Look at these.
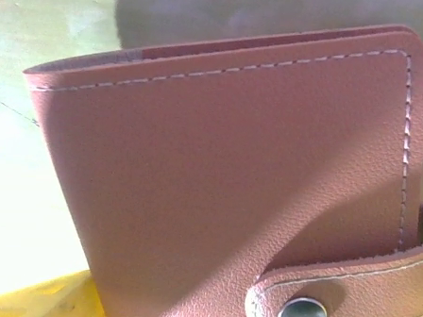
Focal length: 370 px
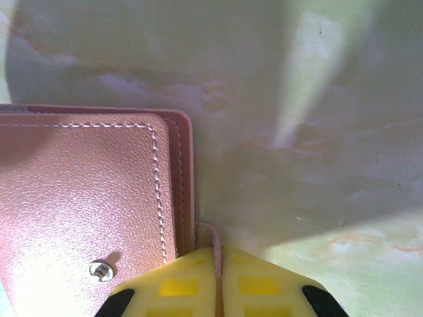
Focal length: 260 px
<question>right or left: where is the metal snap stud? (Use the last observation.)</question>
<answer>left</answer>
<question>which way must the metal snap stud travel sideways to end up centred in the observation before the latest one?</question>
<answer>left</answer>
